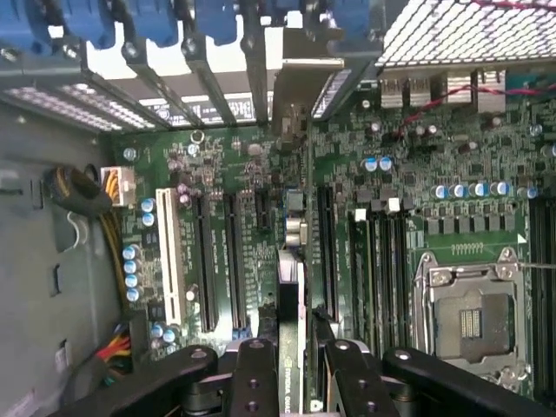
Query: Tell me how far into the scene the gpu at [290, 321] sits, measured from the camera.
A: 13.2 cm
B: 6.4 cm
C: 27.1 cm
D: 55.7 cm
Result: A
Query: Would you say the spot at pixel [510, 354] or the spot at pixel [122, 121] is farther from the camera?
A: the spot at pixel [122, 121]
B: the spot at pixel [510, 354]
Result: B
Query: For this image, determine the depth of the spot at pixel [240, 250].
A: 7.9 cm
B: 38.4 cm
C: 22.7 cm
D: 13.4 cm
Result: C
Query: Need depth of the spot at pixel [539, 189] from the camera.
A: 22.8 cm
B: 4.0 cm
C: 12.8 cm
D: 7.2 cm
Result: A
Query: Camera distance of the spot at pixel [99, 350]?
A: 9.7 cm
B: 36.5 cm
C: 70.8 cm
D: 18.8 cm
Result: D
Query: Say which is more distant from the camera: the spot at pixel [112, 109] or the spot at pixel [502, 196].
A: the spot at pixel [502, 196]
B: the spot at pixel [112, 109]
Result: A
